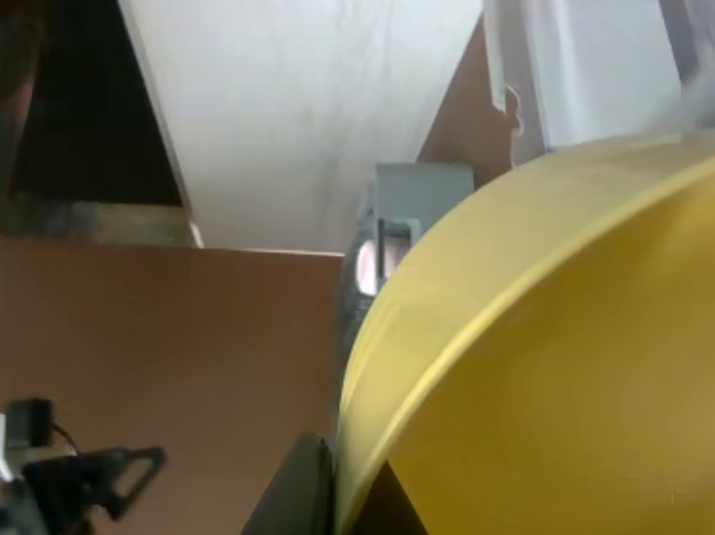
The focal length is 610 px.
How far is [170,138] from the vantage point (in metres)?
0.876

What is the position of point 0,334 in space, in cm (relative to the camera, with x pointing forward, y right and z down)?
(116.6, -69.4, 13.0)

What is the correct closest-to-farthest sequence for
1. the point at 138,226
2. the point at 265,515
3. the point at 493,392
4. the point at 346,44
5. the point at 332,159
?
1. the point at 265,515
2. the point at 493,392
3. the point at 346,44
4. the point at 332,159
5. the point at 138,226

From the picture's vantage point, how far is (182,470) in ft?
3.654

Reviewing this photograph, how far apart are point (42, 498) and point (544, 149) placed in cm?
44.7

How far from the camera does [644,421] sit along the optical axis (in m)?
0.144

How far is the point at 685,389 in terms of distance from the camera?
14.4cm

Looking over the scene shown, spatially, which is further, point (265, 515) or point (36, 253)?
point (36, 253)

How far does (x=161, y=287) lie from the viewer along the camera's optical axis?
1.216m

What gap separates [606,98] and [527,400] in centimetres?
15.7

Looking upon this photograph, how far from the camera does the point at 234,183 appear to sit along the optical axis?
3.249 feet

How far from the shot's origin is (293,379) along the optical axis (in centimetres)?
118.4

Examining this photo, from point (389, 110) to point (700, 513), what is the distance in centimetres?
70.2

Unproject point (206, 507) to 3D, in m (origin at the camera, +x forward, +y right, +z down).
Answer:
(1.094, -0.269, 0.426)

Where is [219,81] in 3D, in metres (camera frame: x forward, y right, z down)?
(0.749, -0.172, -0.232)

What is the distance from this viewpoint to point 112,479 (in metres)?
0.497

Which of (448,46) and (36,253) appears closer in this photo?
(448,46)

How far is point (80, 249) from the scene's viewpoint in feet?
4.011

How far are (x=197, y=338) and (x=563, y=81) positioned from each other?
1.049 meters

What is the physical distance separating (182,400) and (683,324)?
1.119 metres

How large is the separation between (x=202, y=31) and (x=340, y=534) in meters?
0.684

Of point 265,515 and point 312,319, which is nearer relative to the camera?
point 265,515

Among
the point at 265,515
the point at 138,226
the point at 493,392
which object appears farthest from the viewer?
the point at 138,226
